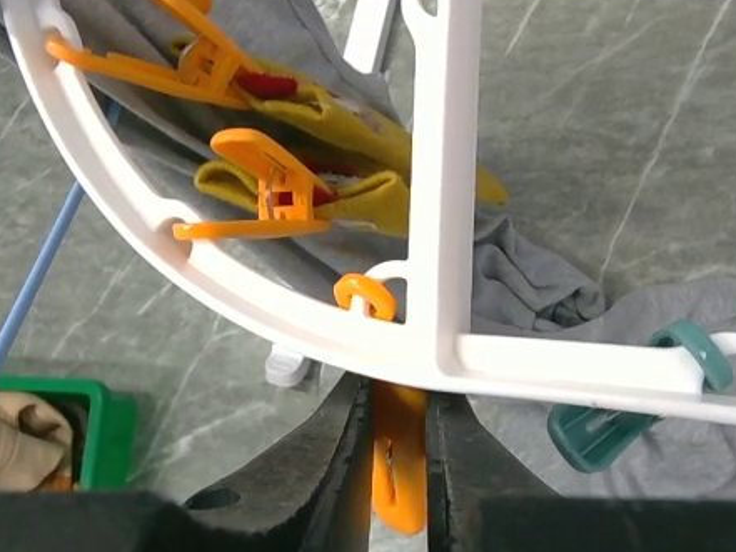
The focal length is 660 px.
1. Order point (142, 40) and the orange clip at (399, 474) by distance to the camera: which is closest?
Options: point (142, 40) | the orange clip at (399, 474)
the orange clip at (399, 474)
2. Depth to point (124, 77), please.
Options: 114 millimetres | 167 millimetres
167 millimetres
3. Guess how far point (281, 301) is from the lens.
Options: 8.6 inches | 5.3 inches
5.3 inches
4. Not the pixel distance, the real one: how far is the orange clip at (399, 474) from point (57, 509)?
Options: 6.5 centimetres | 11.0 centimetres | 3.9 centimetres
11.0 centimetres
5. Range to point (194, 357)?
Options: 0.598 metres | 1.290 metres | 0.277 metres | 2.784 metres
0.598 metres
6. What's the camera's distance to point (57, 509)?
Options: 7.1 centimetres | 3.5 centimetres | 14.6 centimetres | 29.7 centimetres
3.5 centimetres
